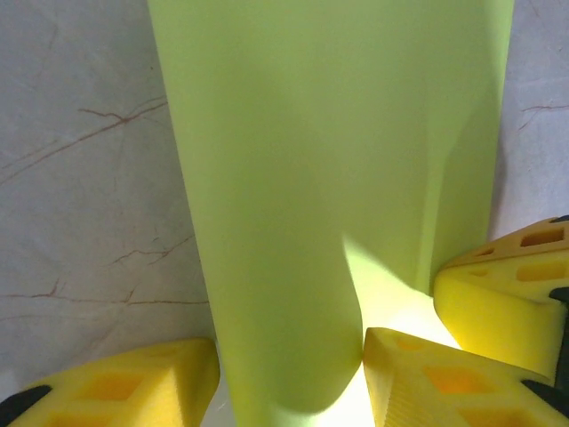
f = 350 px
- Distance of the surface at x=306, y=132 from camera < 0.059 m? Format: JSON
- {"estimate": false}
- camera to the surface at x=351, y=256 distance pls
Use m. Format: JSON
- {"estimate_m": 0.091}
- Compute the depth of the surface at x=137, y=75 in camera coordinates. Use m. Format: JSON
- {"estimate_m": 0.065}
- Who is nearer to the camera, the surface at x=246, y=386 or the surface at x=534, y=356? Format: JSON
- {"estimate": "surface at x=534, y=356"}
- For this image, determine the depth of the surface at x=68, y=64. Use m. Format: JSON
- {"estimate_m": 0.061}
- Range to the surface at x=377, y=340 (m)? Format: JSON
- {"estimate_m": 0.082}
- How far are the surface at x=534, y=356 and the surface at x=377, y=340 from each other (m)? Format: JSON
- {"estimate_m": 0.032}
